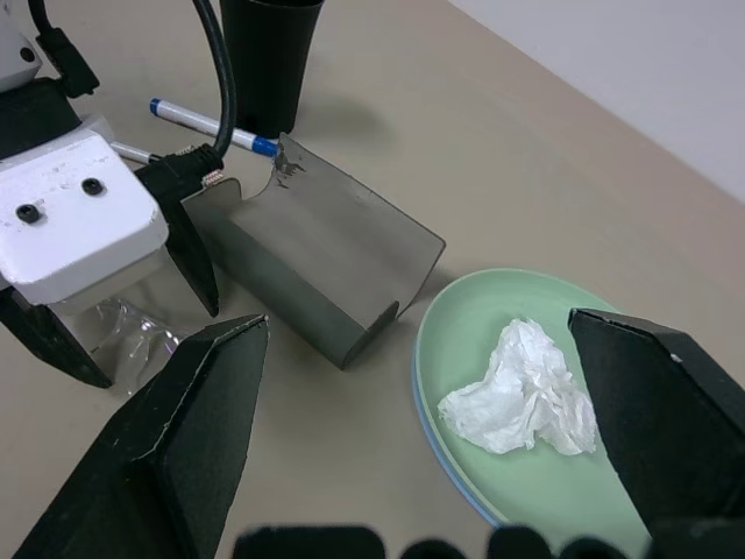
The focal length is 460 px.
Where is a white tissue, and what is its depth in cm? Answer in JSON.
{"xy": [526, 395], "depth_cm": 27.4}
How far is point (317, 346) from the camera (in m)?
0.26
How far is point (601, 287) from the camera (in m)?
0.37
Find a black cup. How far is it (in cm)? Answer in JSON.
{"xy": [268, 75], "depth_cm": 35.9}
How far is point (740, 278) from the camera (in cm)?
43.3
